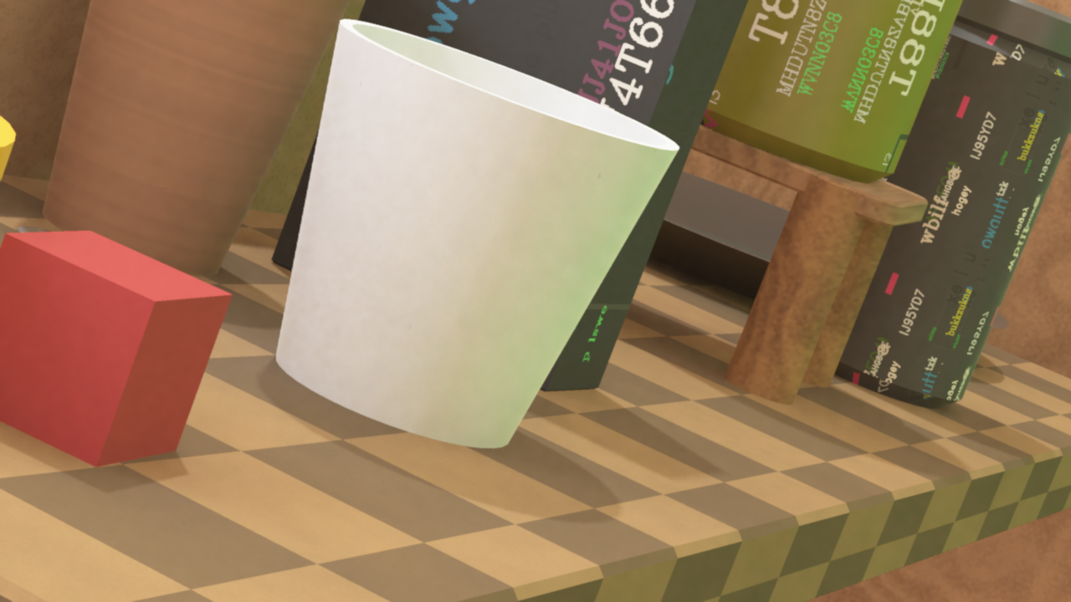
1. Estimate depth: the jar at pixel column 973, row 197.
36.8 in
2. Roughly how much farther back than the cube at pixel column 100, row 344 is the cup at pixel column 453, row 233?
4.3 in
3. Can you tell how far the surface at column 574, row 290 is from the camera?
24.8 in
